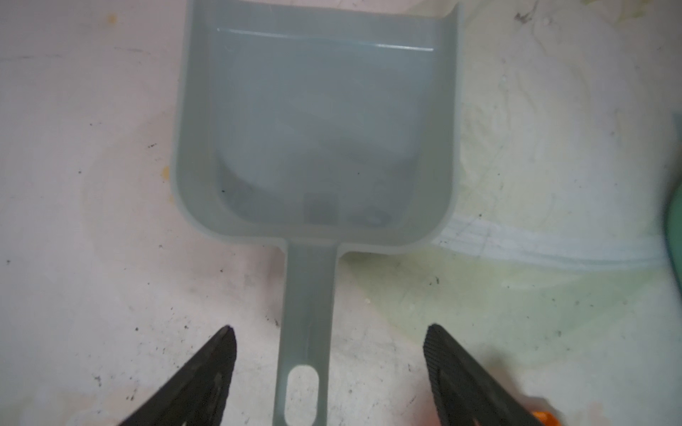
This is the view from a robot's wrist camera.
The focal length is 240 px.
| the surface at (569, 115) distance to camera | 13.0cm. |
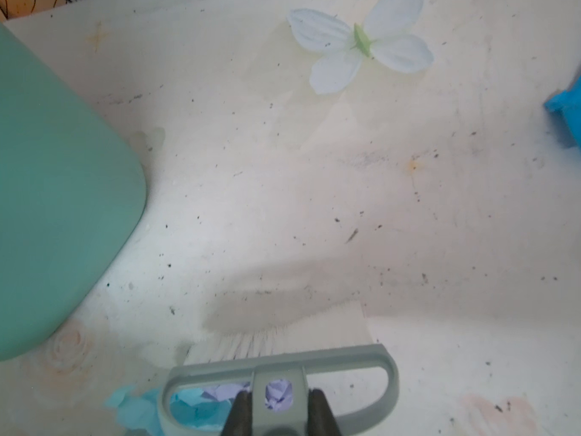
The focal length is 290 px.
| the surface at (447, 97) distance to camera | 20.7cm. |
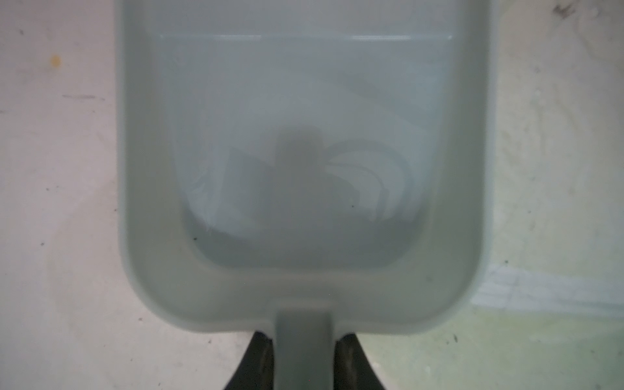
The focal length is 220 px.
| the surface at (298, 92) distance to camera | 9.1cm. |
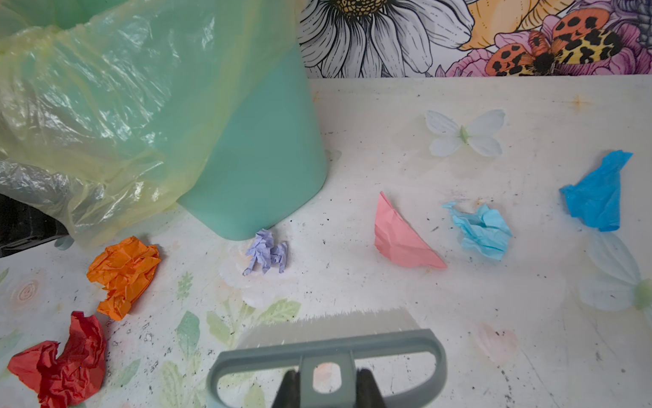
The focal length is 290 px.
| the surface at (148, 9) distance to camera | 16.0cm. |
